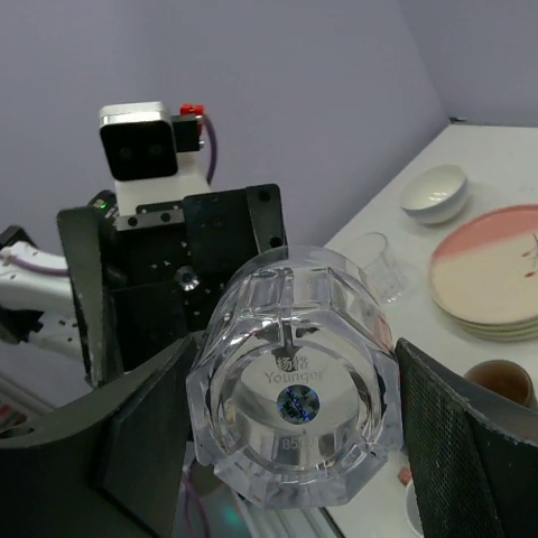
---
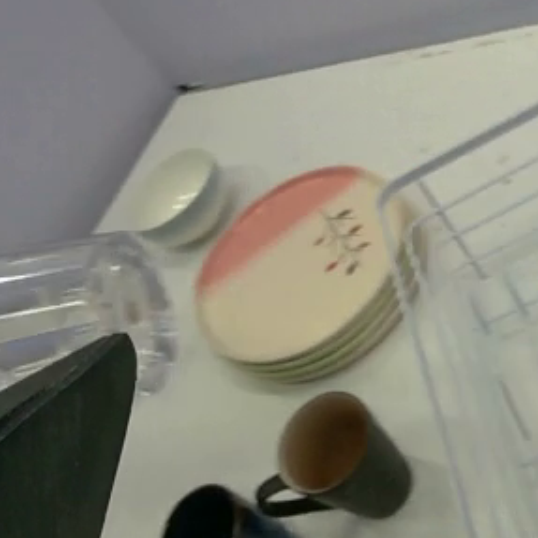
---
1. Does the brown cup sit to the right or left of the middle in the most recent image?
right
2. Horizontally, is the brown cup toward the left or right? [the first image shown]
right
